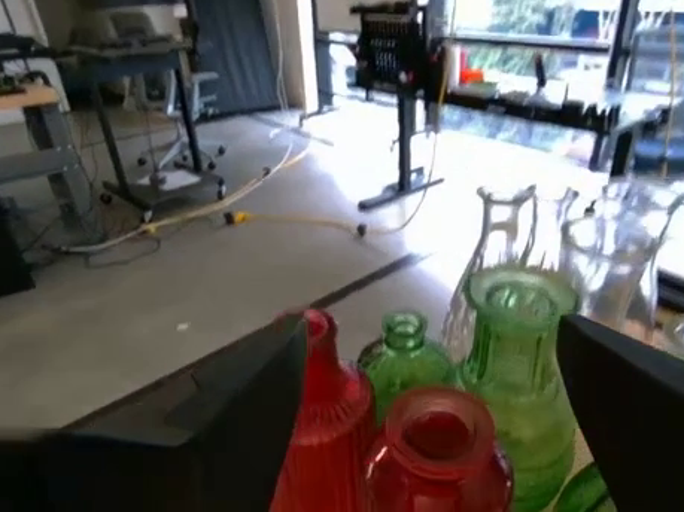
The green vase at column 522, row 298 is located 11.7 centimetres from the end effector's fingertips.
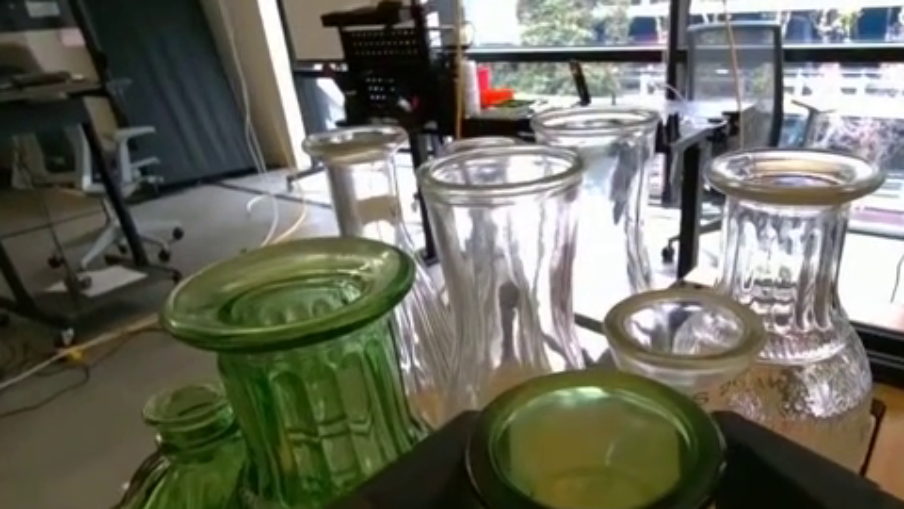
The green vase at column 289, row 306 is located 7.0 centimetres from the end effector's fingertips.
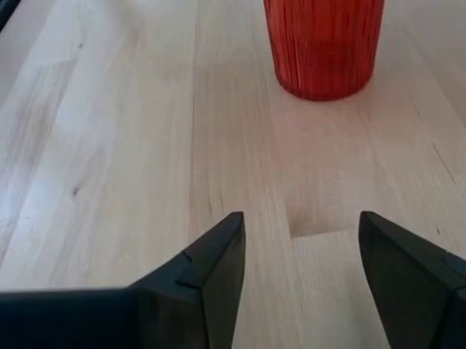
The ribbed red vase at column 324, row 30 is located 9.5 centimetres from the end effector's fingertips.
